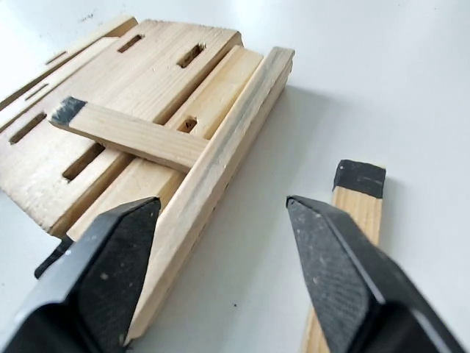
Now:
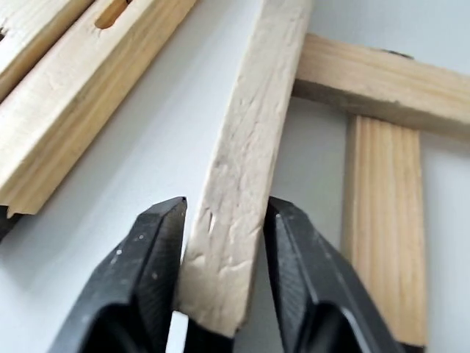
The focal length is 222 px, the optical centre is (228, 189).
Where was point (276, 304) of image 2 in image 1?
on the gripper
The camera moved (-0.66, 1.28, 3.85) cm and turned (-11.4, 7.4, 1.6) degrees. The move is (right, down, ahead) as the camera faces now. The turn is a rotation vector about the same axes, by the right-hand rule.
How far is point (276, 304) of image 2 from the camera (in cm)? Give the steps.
Match in image 1: it moves with the camera, so can't triangulate
Depth ≈ 7.3 cm
